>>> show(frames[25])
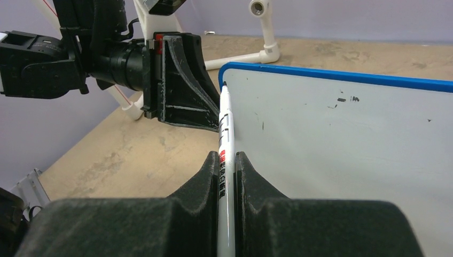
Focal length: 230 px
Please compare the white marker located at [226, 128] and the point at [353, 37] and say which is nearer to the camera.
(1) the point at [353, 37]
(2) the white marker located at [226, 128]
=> (2) the white marker located at [226, 128]
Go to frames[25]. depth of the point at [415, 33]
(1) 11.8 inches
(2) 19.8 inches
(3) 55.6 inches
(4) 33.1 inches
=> (2) 19.8 inches
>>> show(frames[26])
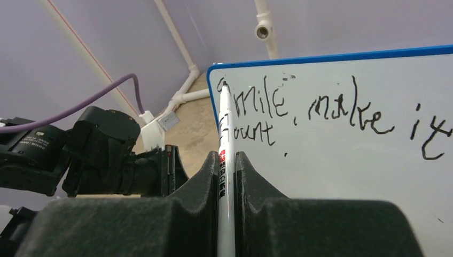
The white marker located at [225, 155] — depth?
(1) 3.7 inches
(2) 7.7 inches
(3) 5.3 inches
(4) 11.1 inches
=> (3) 5.3 inches
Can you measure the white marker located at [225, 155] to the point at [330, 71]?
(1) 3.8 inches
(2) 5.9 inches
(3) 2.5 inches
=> (2) 5.9 inches
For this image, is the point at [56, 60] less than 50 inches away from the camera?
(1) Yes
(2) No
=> (1) Yes
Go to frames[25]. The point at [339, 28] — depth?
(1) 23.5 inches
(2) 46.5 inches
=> (1) 23.5 inches
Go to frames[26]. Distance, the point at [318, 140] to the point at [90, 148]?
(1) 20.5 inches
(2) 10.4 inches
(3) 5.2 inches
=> (2) 10.4 inches
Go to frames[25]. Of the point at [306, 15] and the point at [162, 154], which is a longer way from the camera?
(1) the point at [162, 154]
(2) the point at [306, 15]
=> (2) the point at [306, 15]
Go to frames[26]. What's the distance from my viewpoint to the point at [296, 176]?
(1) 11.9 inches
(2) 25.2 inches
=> (1) 11.9 inches
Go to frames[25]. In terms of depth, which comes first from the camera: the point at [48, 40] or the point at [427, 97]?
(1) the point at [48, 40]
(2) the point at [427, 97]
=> (2) the point at [427, 97]
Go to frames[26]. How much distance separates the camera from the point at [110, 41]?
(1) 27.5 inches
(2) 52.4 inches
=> (1) 27.5 inches
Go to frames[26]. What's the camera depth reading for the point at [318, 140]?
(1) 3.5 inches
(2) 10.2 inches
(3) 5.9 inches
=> (2) 10.2 inches
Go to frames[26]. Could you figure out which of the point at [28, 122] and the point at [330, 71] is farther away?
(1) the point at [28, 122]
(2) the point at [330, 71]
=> (1) the point at [28, 122]
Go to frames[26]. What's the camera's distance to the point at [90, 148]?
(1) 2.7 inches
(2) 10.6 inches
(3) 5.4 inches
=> (2) 10.6 inches
